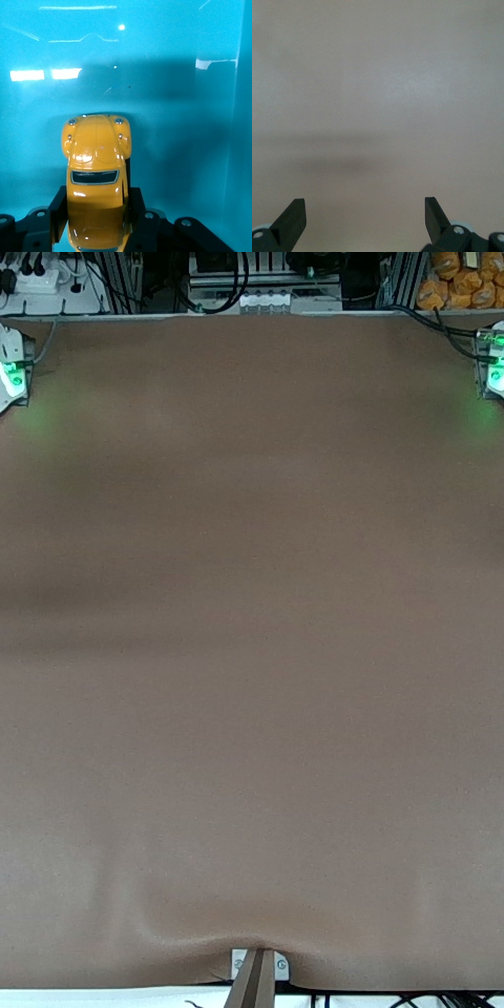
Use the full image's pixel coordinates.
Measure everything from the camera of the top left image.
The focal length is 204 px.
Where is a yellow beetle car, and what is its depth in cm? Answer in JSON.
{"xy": [95, 184], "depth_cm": 13.2}
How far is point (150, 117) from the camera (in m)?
0.17
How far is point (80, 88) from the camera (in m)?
0.16
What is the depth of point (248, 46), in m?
0.14
